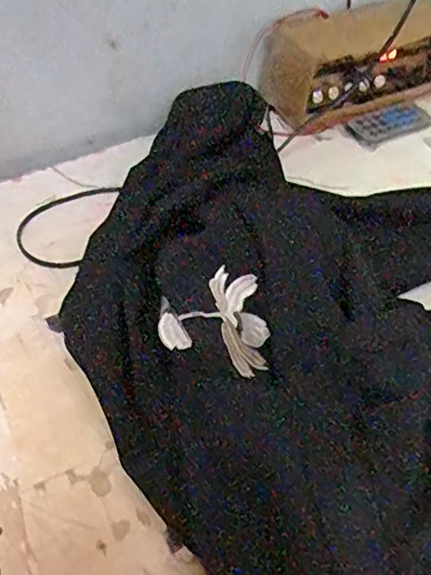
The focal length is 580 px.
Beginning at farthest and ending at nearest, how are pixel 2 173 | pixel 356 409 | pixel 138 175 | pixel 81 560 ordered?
pixel 2 173 → pixel 138 175 → pixel 356 409 → pixel 81 560

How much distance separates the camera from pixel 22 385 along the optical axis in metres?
0.372

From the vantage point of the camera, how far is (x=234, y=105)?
0.518 metres

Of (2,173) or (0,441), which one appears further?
(2,173)

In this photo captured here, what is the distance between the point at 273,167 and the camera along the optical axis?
492 mm

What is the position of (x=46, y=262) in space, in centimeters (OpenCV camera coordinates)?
(-13.0, -1.9, 44.2)

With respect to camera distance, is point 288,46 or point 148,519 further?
point 288,46

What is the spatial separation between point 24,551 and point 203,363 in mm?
138

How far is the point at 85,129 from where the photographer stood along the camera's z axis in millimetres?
533

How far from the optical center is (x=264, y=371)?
0.333m

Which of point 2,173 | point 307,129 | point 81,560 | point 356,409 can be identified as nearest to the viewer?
point 81,560

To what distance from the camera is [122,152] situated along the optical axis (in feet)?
1.763

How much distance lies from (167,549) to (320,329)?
15.7cm

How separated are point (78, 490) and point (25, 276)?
0.178 metres

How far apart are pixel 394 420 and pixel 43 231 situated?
0.301 metres

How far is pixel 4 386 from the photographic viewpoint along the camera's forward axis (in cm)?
37.2

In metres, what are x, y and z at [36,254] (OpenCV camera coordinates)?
(-0.140, -0.025, 0.450)

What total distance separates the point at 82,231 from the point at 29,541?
0.248m

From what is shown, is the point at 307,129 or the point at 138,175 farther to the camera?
the point at 307,129

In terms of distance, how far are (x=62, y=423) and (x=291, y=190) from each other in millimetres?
257

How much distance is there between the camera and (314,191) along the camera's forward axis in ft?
1.581

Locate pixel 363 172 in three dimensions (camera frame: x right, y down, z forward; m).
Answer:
(0.134, -0.104, 0.533)

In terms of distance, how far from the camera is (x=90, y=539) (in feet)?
1.016
